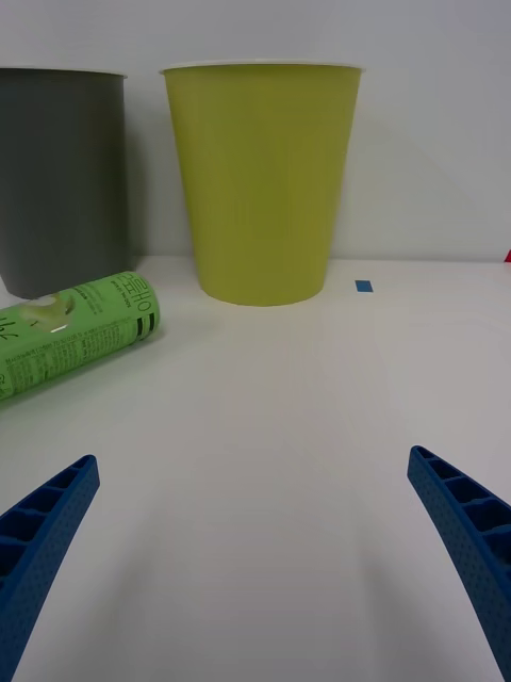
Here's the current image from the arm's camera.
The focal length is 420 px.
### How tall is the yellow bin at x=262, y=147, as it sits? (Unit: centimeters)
22.3

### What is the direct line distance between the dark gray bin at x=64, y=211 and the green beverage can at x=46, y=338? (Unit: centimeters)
19.4

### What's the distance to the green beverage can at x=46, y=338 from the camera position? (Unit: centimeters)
30.9

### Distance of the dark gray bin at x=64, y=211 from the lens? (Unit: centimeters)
43.9

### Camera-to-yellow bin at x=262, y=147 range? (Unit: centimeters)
37.6

